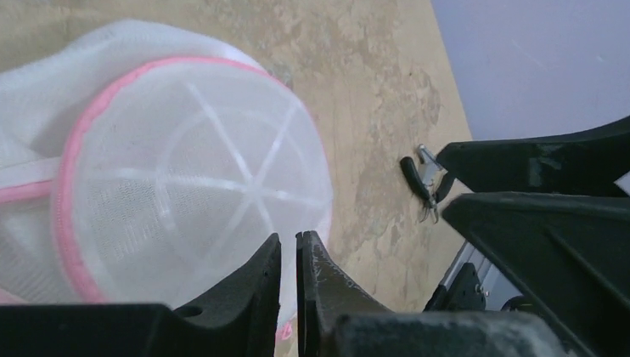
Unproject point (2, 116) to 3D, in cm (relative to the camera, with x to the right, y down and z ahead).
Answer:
(-12.1, -2.4, 13.9)

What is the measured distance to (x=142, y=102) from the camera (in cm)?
16.5

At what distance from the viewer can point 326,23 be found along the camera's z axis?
337 mm

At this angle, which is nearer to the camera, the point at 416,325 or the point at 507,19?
the point at 416,325

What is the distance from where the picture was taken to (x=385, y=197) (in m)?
0.372

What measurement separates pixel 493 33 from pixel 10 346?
0.598m

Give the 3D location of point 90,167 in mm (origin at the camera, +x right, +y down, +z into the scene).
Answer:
(-89, -4, 143)

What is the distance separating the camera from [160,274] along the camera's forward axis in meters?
0.153

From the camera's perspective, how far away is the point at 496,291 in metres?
0.520

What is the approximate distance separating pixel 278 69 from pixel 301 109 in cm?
7.6

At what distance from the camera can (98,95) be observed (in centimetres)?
15.8

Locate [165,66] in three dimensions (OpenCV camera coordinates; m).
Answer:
(-0.074, -0.055, 0.178)

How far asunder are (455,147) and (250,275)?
145mm

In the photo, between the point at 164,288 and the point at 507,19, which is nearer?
the point at 164,288

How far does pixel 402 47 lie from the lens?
0.438 m

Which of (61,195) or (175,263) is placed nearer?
(61,195)

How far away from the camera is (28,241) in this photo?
14.2 cm

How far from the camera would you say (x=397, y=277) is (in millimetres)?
370

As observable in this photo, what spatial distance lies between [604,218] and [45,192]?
0.205 metres

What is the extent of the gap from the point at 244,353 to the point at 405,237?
34.0 centimetres

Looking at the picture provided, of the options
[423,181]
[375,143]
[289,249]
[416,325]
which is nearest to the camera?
[416,325]

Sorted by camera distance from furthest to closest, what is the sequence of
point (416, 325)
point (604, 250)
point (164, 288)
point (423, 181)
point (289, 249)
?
point (423, 181)
point (289, 249)
point (164, 288)
point (604, 250)
point (416, 325)

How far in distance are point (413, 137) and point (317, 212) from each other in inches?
9.71
